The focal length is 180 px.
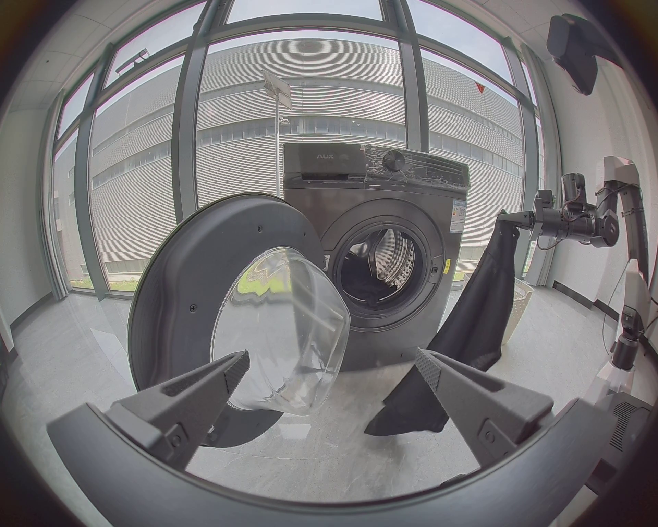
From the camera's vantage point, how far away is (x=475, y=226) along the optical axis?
1.213 metres

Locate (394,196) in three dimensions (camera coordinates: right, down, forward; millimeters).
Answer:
(186, -187, 464)

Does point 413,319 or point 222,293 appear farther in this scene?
point 413,319

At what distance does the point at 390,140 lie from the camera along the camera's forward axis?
3.188 ft

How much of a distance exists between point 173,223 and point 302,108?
3.549ft

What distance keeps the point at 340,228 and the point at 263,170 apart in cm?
79.7

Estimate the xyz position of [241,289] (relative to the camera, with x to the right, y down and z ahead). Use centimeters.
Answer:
(-10.8, 3.2, 20.6)

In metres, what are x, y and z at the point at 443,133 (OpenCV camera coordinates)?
(0.802, -0.906, 0.938)

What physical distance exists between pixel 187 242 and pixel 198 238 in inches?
0.43

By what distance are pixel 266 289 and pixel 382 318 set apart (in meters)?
0.491

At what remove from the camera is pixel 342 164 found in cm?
42.0

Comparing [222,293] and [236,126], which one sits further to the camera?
[236,126]

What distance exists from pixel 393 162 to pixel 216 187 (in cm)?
107.0

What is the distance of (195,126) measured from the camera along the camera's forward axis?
0.809m

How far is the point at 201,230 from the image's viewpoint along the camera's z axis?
0.510 feet

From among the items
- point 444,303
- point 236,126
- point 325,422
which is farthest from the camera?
point 236,126

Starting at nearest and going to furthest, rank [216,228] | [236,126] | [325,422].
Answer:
[216,228], [325,422], [236,126]

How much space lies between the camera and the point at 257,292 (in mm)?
224

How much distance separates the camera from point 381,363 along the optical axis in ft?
2.258

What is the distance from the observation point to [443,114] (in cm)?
89.1

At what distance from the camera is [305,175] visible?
1.395ft

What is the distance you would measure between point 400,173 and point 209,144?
1185 millimetres

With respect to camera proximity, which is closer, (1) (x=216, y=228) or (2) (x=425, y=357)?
(2) (x=425, y=357)
